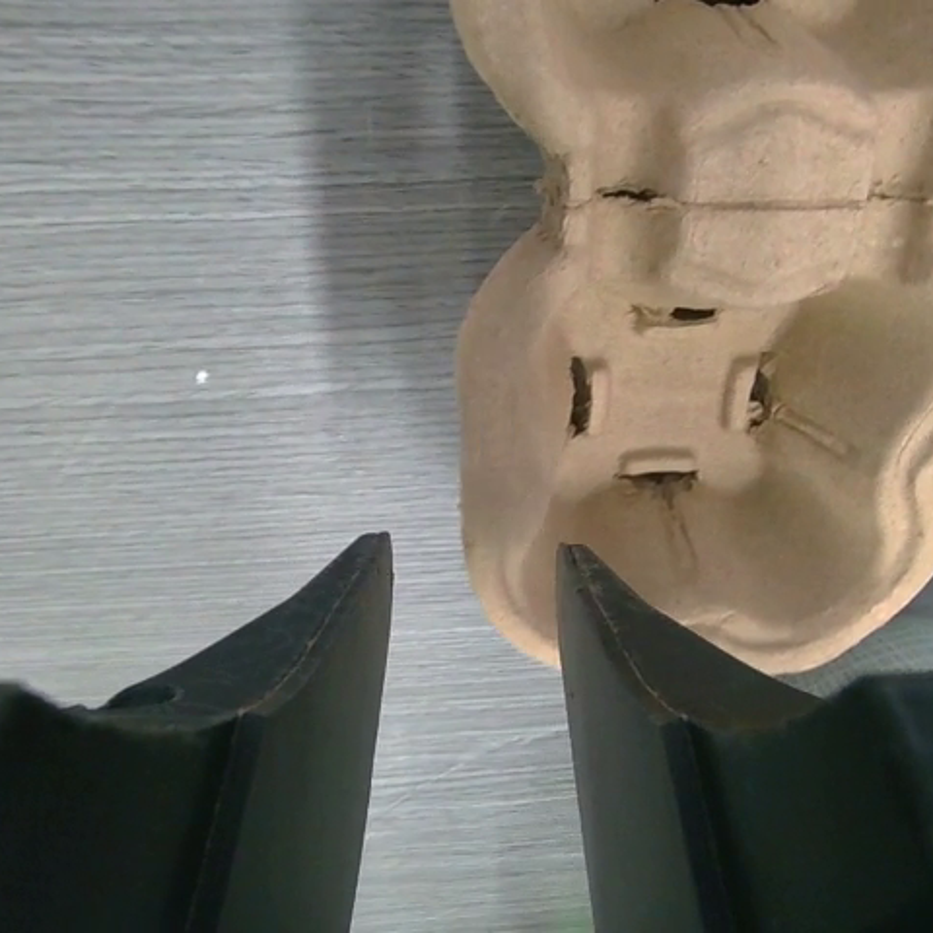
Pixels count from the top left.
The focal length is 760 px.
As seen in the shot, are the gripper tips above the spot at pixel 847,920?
yes
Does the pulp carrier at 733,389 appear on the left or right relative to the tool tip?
right
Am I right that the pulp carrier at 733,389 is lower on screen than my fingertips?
no
